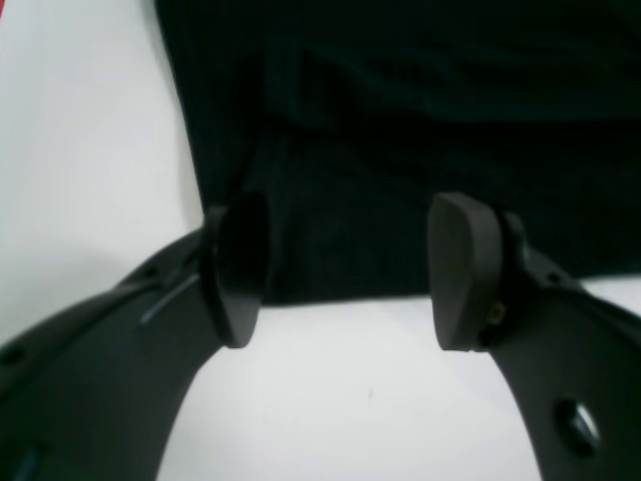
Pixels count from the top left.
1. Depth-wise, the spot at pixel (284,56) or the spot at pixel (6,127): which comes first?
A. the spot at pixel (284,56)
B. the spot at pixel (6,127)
A.
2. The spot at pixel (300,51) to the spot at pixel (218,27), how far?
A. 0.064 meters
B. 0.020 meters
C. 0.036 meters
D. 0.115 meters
A.
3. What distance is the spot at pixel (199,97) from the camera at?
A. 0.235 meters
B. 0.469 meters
A.
